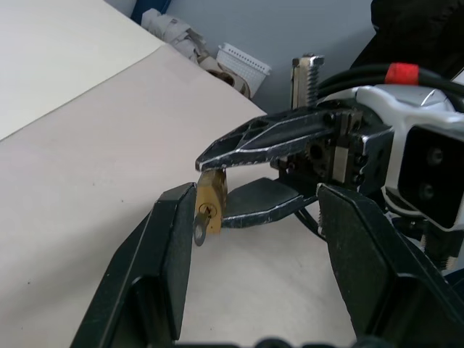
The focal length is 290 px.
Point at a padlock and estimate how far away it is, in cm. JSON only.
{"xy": [210, 206], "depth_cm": 11.9}
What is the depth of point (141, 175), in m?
0.283
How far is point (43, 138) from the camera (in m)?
0.243
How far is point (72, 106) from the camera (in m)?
0.291
